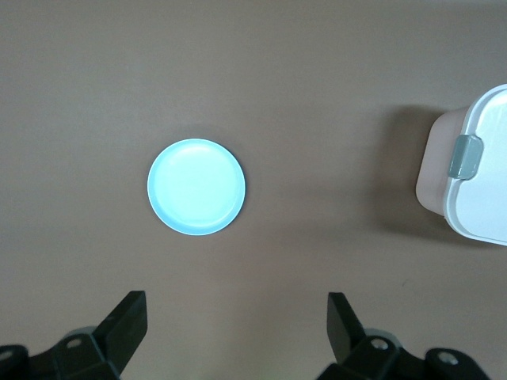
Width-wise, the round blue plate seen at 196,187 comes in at 189 millimetres.
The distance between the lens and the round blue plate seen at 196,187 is 599 millimetres.
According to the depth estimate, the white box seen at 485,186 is 460 millimetres from the camera.
